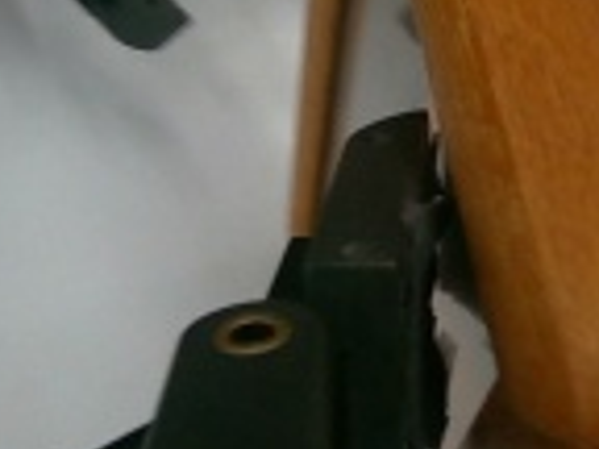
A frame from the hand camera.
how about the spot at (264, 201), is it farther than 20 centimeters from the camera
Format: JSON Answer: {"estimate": true}
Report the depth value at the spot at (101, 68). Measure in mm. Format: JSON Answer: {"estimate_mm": 307}
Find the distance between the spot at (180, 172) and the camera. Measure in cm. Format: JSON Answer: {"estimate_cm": 28.4}
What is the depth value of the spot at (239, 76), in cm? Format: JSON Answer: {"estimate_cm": 30.0}
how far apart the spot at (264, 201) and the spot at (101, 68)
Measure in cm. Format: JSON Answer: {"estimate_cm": 7.5}
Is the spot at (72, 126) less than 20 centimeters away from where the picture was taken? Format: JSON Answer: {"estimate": false}
